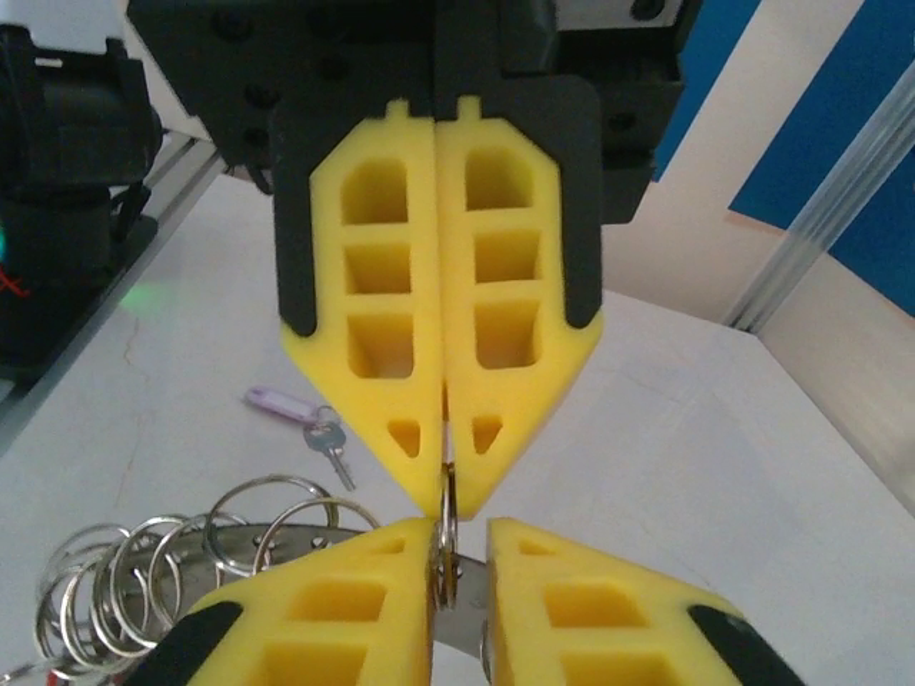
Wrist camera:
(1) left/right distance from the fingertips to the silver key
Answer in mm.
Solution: 83 to the left
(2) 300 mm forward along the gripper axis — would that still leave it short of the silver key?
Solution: Nope.
